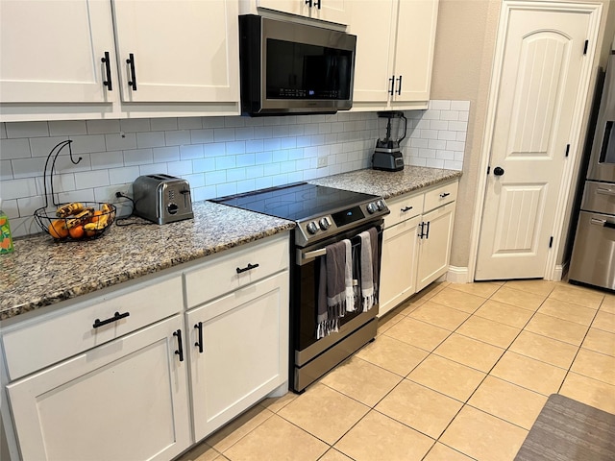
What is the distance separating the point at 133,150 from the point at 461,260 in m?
2.75

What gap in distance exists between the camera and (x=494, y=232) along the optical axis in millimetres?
3680

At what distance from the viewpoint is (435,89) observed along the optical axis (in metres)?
3.54

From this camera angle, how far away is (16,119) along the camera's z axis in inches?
55.9

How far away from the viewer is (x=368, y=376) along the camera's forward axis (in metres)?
2.50

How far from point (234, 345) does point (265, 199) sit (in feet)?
2.83

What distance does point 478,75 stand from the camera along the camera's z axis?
10.9 feet

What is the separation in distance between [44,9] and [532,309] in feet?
11.2

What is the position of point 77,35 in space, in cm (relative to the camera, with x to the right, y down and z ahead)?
(-76, -65, 149)

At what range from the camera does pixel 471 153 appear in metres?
3.47

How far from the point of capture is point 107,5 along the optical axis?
1535mm

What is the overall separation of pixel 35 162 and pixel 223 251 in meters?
0.81

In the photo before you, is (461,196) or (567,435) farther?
(461,196)

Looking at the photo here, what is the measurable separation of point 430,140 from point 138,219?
250 centimetres

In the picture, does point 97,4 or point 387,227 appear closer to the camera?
point 97,4

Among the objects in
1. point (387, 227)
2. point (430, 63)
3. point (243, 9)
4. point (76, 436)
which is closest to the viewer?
point (76, 436)

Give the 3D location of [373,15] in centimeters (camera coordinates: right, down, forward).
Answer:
(39, -128, 268)

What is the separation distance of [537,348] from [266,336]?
1807mm

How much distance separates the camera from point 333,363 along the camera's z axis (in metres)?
2.51

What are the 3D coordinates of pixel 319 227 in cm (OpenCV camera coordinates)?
(6, -2, 211)

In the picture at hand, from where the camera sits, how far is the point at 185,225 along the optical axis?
6.37 feet

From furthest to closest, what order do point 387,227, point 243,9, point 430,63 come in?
point 430,63 → point 387,227 → point 243,9

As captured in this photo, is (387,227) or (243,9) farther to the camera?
(387,227)
